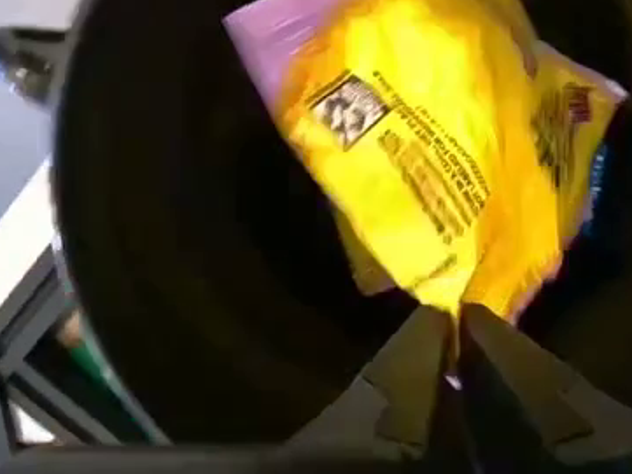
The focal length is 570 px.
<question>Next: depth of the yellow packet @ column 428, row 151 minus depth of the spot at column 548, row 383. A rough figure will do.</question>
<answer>43 millimetres.</answer>
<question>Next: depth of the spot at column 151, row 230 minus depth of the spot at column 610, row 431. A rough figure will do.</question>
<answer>77 millimetres.</answer>
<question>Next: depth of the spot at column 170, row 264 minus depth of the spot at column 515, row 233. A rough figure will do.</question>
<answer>21 millimetres.</answer>
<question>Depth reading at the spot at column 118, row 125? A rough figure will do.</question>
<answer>120 millimetres.</answer>
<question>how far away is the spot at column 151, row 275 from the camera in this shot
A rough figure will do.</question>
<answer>132 millimetres.</answer>
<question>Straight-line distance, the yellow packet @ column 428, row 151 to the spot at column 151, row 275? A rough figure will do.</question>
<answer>67 millimetres.</answer>
